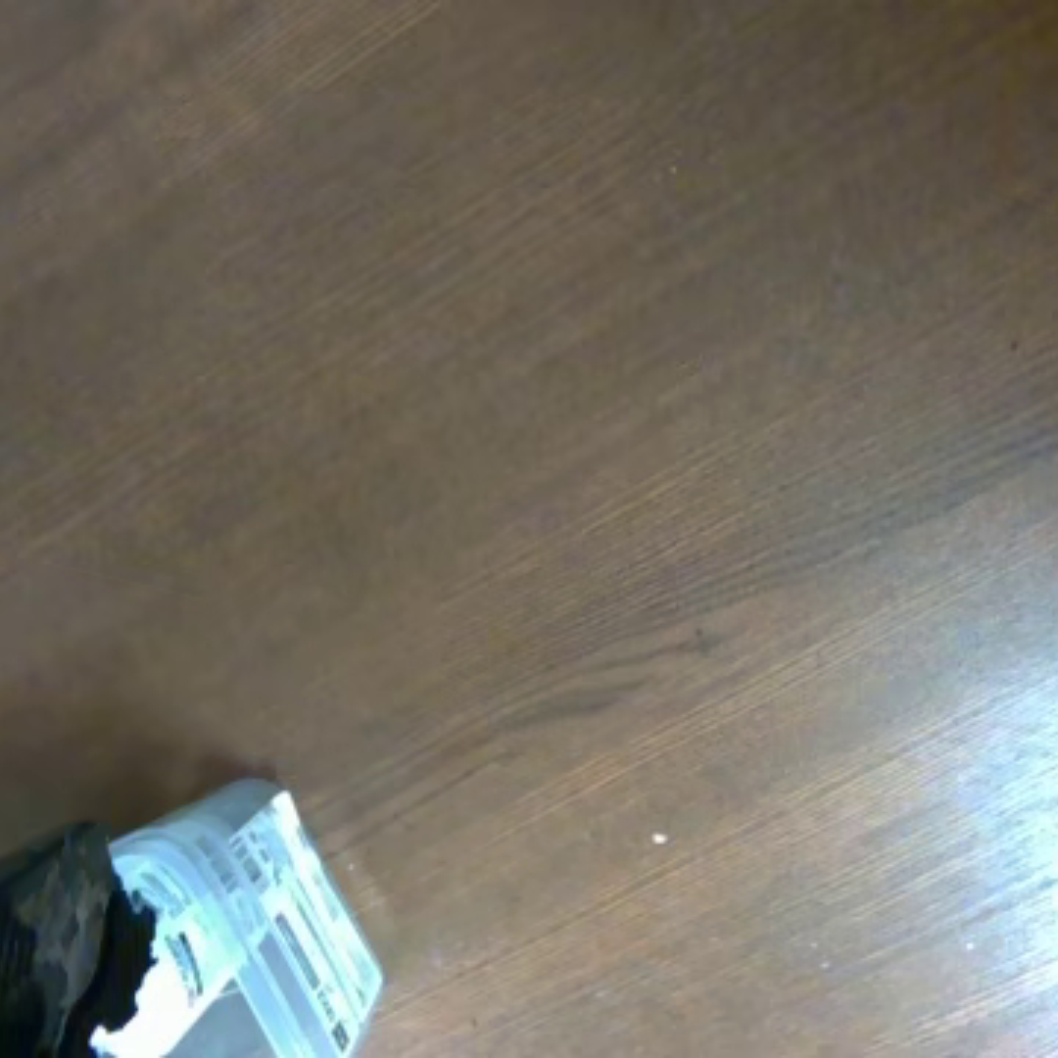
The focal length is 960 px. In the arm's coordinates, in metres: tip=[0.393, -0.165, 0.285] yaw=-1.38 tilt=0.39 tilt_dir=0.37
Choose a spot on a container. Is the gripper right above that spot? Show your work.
Container: at (260, 988)
Where the gripper would land: (626, 576)
Offset right in the picture: about -0.118 m
Offset up in the picture: about -0.129 m
Picture right, in the arm's axes = (cos(yaw), sin(yaw)) = (cos(-1.38), sin(-1.38)) = (0.190, -0.982)
Picture up, in the arm's axes = (-sin(yaw), cos(yaw)) = (0.982, 0.190)
Move = offset right * picture right + offset up * picture up = -0.118 * (0.190, -0.982) + (-0.129) * (0.982, 0.190) = (-0.149, 0.091) m
New position = tip + move = (0.393, -0.165) + (-0.149, 0.091) = (0.244, -0.074) m
Distance to move = sqrt((-0.149)^2 + 0.091^2) = 0.175 m
Lined up (within 0.02 m)? 0.175 >= 0.02, so no
